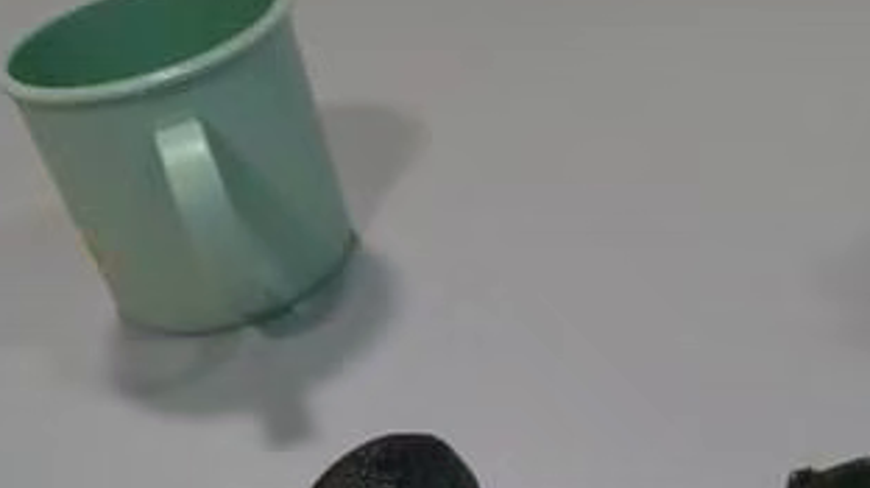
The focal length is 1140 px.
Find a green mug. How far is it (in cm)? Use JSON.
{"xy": [165, 101], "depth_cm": 28.1}
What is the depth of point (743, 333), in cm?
29.9
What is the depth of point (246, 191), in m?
0.31
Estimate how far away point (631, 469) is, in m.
0.27
